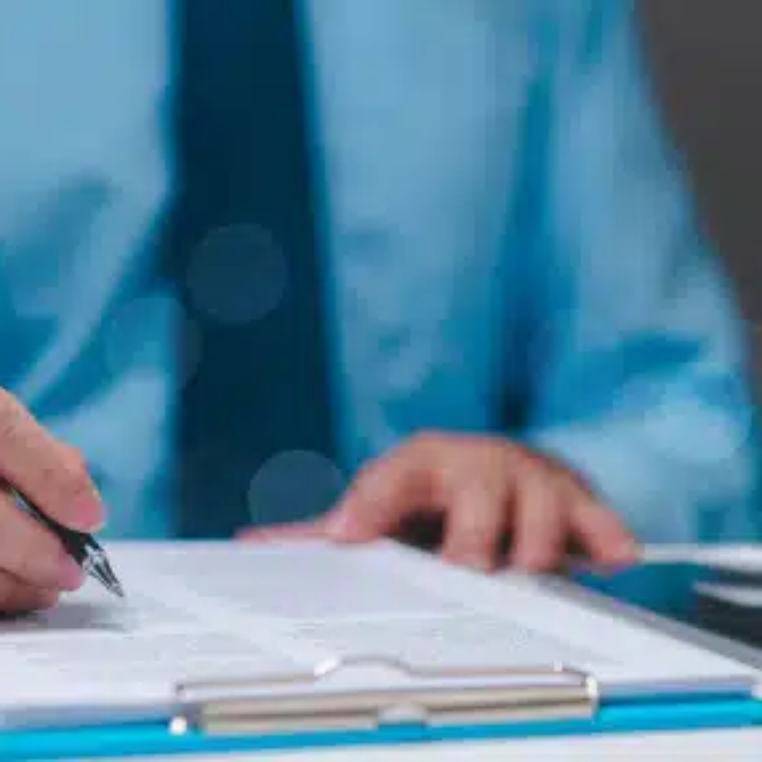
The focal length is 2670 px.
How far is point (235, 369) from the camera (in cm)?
123.4
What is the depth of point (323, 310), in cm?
126.8
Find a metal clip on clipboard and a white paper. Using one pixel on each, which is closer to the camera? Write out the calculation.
Metal clip on clipboard: at (379, 699), depth: about 68.7 cm
White paper: at (270, 632), depth: about 76.4 cm
Compare the depths: 68.7 < 76.4
Closer: metal clip on clipboard
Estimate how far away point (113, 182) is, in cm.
122.1
